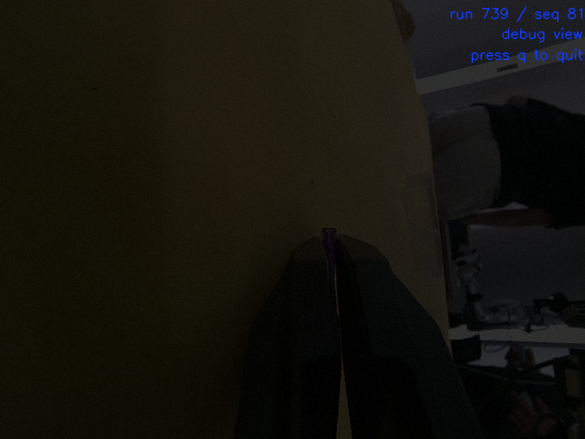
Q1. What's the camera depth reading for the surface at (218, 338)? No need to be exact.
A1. That's 8 cm.

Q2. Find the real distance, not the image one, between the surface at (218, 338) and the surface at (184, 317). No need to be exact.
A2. Looks like 1 cm.

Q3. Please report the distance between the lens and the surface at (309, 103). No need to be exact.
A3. Somewhere near 14 cm.

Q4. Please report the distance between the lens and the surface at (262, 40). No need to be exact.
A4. The camera is 12 cm from the surface at (262, 40).

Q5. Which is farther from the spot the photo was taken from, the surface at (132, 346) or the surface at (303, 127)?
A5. The farther one is the surface at (303, 127).

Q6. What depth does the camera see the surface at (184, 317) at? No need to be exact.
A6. About 7 cm.

